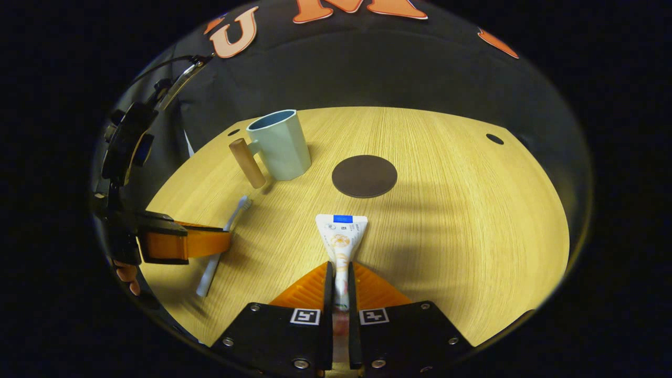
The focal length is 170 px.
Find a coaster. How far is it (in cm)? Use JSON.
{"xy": [364, 176], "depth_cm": 22.3}
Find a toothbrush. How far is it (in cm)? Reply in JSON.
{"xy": [208, 276], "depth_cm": 13.5}
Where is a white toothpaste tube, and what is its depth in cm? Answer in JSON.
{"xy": [341, 239], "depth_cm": 14.5}
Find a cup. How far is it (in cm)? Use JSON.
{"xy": [278, 145], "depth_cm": 19.7}
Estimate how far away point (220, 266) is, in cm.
15.5
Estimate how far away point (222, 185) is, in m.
0.272
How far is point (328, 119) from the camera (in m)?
0.392
